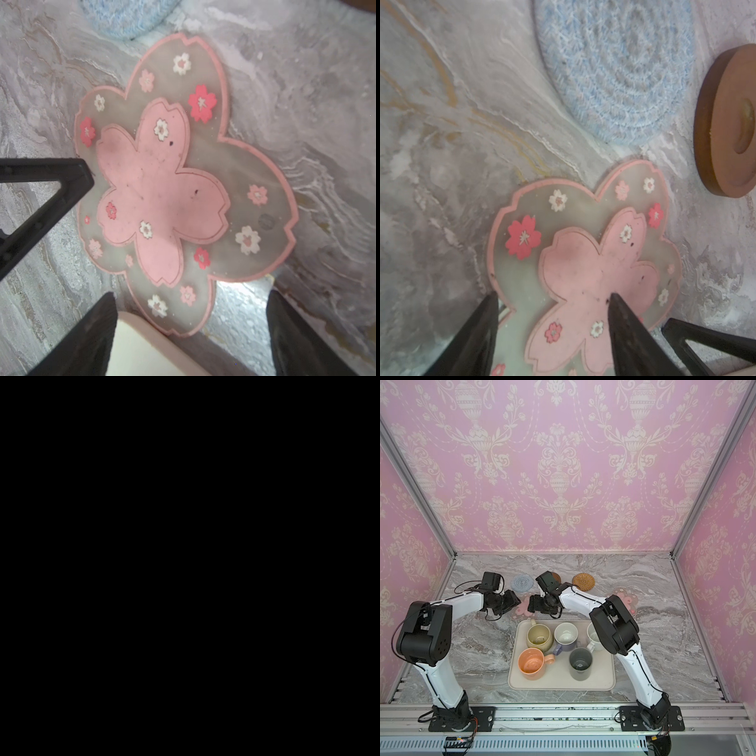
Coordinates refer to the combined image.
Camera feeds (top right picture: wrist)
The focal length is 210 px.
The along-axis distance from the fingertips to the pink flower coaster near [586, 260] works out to 2.7 centimeters.
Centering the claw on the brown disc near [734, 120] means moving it 14.2 centimeters right and 5.6 centimeters up.
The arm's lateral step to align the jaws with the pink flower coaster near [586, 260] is 2.0 centimeters right.
